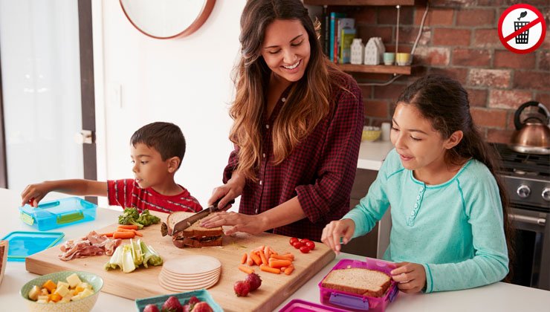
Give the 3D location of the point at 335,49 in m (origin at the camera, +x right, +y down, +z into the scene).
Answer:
(0.34, -0.60, 3.19)

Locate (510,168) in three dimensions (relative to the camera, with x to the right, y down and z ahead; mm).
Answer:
(1097, 57, 2613)

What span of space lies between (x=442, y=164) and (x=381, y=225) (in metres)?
1.29

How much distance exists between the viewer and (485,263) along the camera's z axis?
1430 millimetres

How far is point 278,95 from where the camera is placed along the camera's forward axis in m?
2.00

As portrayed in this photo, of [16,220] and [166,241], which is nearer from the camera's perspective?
[166,241]

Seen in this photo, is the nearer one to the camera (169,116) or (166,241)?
(166,241)

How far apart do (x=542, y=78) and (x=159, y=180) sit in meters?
2.08

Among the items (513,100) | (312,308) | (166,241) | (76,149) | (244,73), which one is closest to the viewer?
(312,308)

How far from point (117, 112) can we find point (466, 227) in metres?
2.36

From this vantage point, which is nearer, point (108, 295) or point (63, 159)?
point (108, 295)

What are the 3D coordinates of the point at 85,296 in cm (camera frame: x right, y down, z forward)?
(-42, 31, 124)

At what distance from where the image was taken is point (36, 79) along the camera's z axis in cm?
362

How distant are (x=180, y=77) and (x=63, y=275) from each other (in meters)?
1.94

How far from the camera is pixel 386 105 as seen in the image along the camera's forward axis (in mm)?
3354

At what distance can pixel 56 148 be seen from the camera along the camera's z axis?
3682 mm

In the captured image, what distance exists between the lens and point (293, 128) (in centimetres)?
186

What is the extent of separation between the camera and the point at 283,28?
1757 millimetres

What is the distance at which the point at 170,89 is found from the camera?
318 centimetres

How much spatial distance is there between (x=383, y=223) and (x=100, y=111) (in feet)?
5.92

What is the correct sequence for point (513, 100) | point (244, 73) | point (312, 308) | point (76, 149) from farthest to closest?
point (76, 149) → point (513, 100) → point (244, 73) → point (312, 308)

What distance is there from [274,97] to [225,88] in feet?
3.42

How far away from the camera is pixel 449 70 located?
3150 mm
